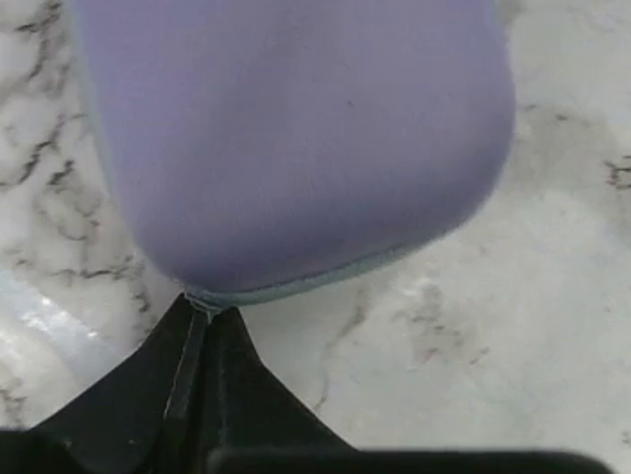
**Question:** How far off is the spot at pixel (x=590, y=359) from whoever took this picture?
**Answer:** About 0.170m from the camera.

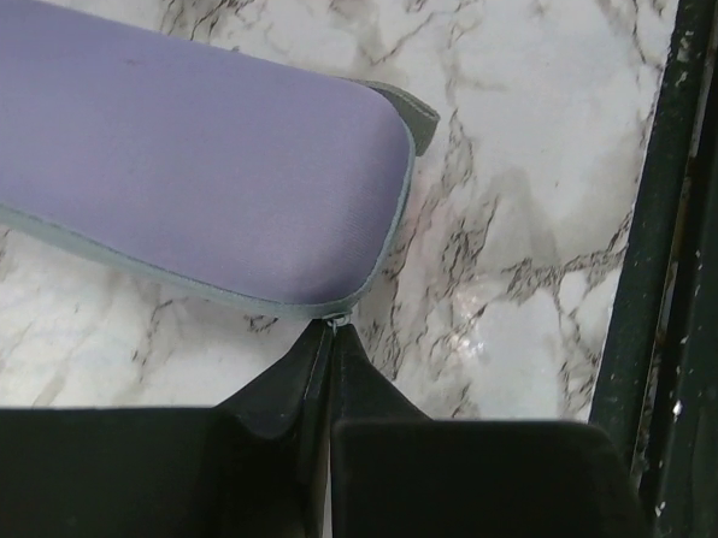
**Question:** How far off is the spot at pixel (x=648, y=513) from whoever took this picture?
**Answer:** About 0.167m from the camera.

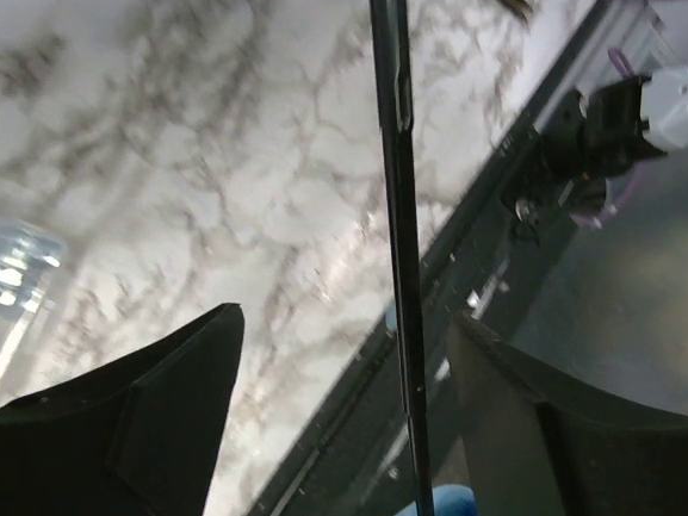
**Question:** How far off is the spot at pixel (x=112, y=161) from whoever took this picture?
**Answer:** About 0.408m from the camera.

